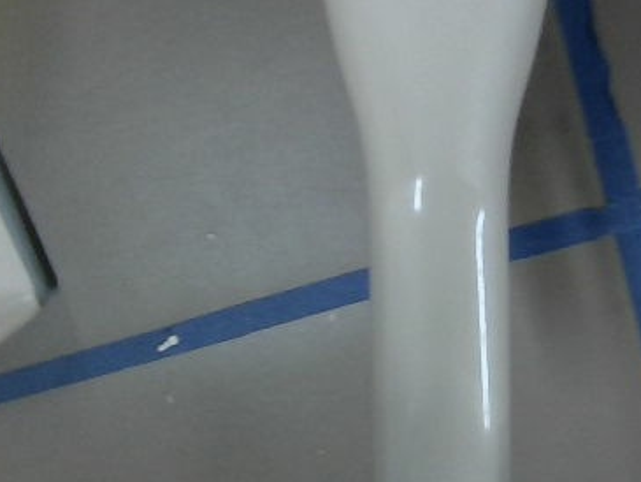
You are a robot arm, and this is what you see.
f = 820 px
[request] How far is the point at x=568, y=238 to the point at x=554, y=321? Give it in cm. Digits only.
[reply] 2.6
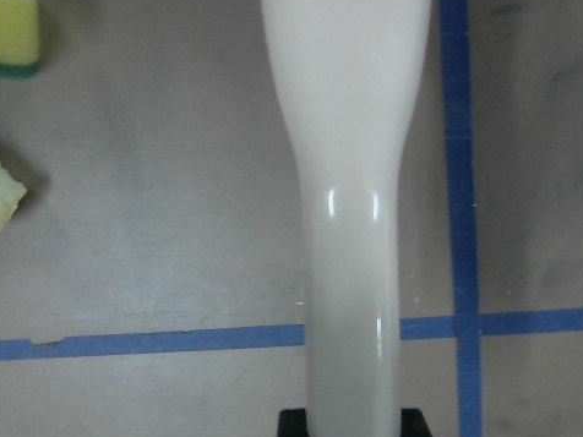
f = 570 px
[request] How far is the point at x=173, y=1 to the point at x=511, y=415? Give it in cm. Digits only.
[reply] 21.5
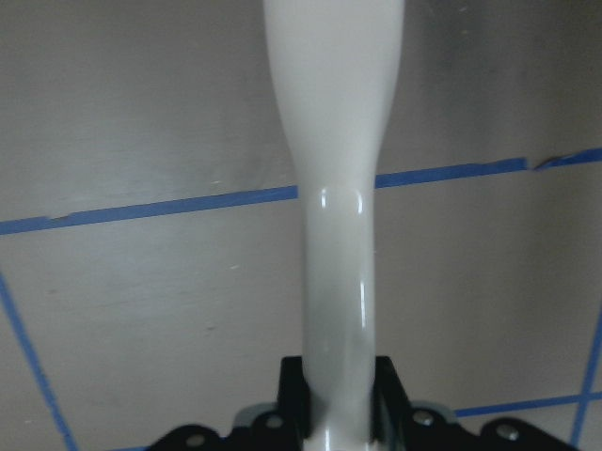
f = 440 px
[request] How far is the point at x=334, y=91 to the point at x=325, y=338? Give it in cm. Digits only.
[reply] 6.9
